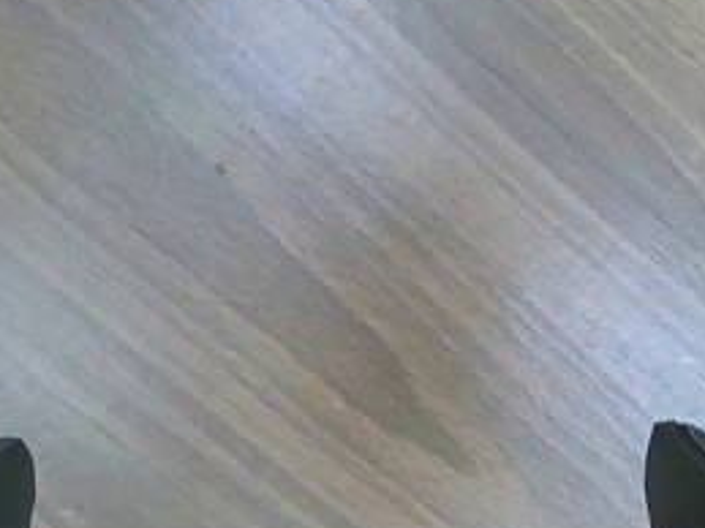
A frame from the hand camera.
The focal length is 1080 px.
distance from camera to the surface at <186, 178> - 257 millimetres
the surface at <676, 58> distance from viewpoint - 251 millimetres
depth to the surface at <483, 20> - 252 millimetres
camera range to the surface at <12, 507> - 140 millimetres
the surface at <42, 194> range from camera - 258 millimetres
sensor-to-surface at <415, 355> distance - 258 millimetres
the surface at <529, 455> camera depth - 259 millimetres
